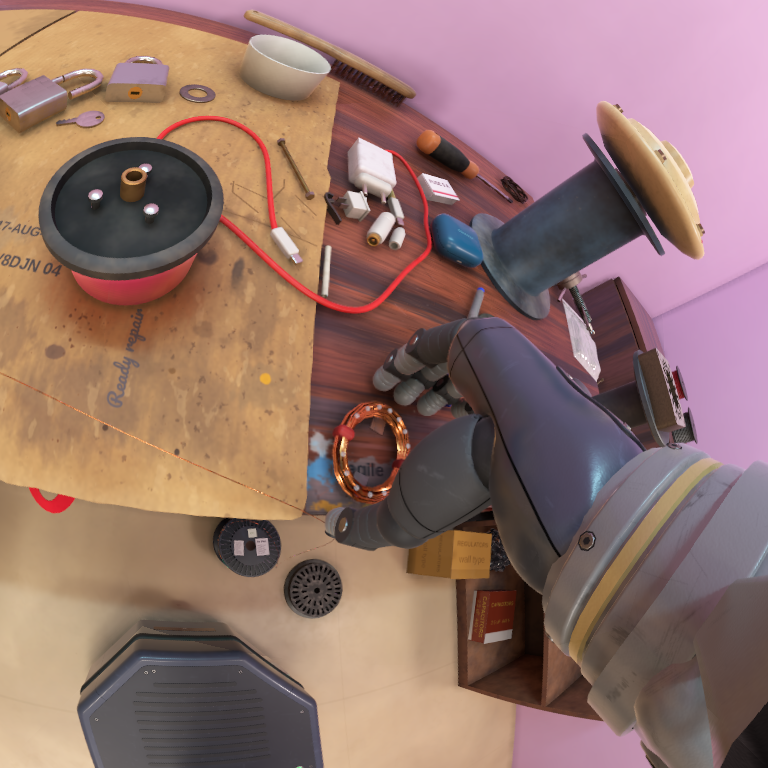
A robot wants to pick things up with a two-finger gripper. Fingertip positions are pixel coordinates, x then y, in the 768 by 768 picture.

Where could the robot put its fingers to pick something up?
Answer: [[424, 232], [479, 267]]

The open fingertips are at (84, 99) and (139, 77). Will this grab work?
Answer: No

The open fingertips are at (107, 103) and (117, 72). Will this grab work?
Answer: Yes

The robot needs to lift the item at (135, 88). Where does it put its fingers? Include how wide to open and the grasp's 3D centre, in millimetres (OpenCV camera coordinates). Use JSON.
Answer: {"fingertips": [[97, 86], [176, 89]], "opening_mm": 71, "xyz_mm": [-201, -241, 168]}

